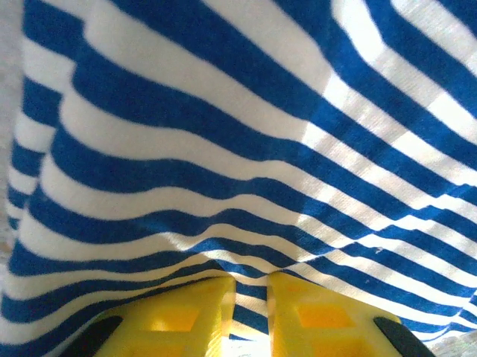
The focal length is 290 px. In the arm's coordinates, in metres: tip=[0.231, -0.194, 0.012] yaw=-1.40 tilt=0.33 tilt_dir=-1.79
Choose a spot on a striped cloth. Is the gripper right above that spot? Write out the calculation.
Striped cloth: at (246, 139)
Where the gripper would land: (246, 288)
Offset right in the picture ≈ -0.003 m
Offset up in the picture ≈ 0.055 m
Picture right, in the arm's axes = (cos(yaw), sin(yaw)) = (cos(-1.40), sin(-1.40)) = (0.170, -0.985)
Picture up, in the arm's axes = (-sin(yaw), cos(yaw)) = (0.985, 0.170)
Move = offset right × picture right + offset up × picture up = -0.003 × (0.170, -0.985) + 0.055 × (0.985, 0.170) = (0.054, 0.012) m
Target = tip + move = (0.231, -0.194) + (0.054, 0.012) = (0.285, -0.182) m
Length of the move = √(0.054² + 0.012²) = 0.055 m
Lined up (within 0.02 m)? 0.055 ≥ 0.02, so no
